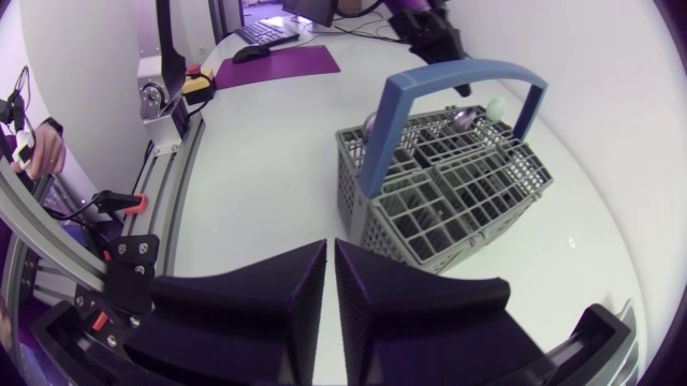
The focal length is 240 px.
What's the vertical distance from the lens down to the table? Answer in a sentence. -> It's 26.5 centimetres up.
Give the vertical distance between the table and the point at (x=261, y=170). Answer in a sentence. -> Its height is 0.0 centimetres.
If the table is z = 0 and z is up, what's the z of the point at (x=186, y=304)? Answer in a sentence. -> It's 22.3 centimetres up.
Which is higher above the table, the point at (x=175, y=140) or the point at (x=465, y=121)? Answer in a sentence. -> It's the point at (x=465, y=121).
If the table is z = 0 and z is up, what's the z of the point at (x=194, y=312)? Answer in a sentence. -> Its height is 22.2 centimetres.
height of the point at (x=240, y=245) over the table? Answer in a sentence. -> Its height is 0.0 centimetres.
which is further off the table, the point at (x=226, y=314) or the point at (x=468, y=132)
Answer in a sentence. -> It's the point at (x=226, y=314).
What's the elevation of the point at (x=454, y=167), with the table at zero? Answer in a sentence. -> It's 11.9 centimetres up.
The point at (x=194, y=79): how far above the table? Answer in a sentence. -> It's 5.8 centimetres up.
